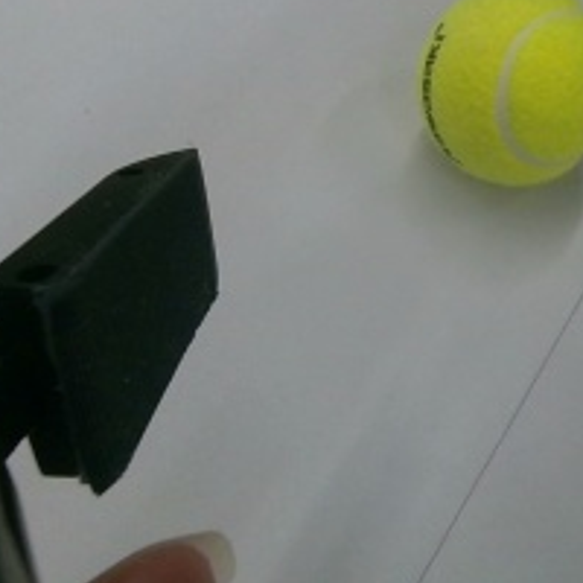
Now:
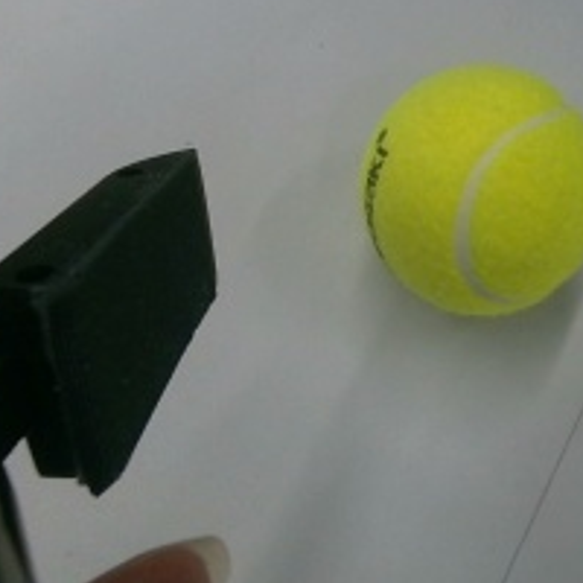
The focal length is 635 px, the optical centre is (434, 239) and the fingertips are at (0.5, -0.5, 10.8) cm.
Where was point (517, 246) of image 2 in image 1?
[545, 105]
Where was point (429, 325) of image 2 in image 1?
[466, 204]
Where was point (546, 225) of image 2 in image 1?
[569, 90]
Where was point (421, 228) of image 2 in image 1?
[470, 89]
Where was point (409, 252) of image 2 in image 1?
[459, 110]
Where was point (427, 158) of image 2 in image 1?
[476, 35]
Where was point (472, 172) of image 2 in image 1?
[512, 44]
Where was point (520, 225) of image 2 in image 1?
[548, 87]
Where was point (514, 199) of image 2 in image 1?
[544, 65]
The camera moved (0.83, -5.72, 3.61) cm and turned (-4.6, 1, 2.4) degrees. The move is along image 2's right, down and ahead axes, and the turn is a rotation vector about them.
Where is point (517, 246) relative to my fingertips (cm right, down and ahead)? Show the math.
In image 1: (545, 105)
Lens distortion: small
With the camera's turn undone = (545, 105) rotated by (4.6, -1, -2.4) degrees = (529, 47)
Parallax in y = 47 - 246 = -199 px
Pixels from centre = 47 - 239 = -192 px
Depth = (focal length * move down - pixels from centre * move ahead) / parallax = (635 * (-5.72) - (-192) * 3.61) / (-199) = (-3632.2 - (-693.12)) / (-199) = -2939.08 / (-199) = 14.8 cm
Right of the camera = (x - centre x) * depth / focal length = (517 - 434) * 14.8 / 635 = 1.9 cm
Down from the camera = (y - centre y) * depth / focal length = (246 - 239) * 14.8 / 635 = 0.2 cm
Offset = (right, down, depth) - fingertips = (1.9, 0.2, 14.8) - (0.5, -0.5, 10.8) = (1.4, 0.7, 4.0) cm
Between the fingers? no
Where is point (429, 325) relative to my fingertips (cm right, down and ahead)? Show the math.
In image 1: (466, 204)
Lens distortion: small
With the camera's turn undone = (466, 204) rotated by (4.6, -1, -2.4) degrees = (453, 151)
Parallax in y = 151 - 325 = -174 px
Pixels from centre = 151 - 239 = -88 px
Depth = (focal length * move down - pixels from centre * move ahead) / parallax = (635 * (-5.72) - (-88) * 3.61) / (-174) = (-3632.2 - (-317.68)) / (-174) = -3314.52 / (-174) = 19.0 cm
Right of the camera = (x - centre x) * depth / focal length = (429 - 434) * 19.0 / 635 = -0.1 cm
Down from the camera = (y - centre y) * depth / focal length = (325 - 239) * 19.0 / 635 = 2.6 cm
Offset = (right, down, depth) - fingertips = (-0.1, 2.6, 19.0) - (0.5, -0.5, 10.8) = (-0.6, 3.1, 8.2) cm
Between the fingers? no
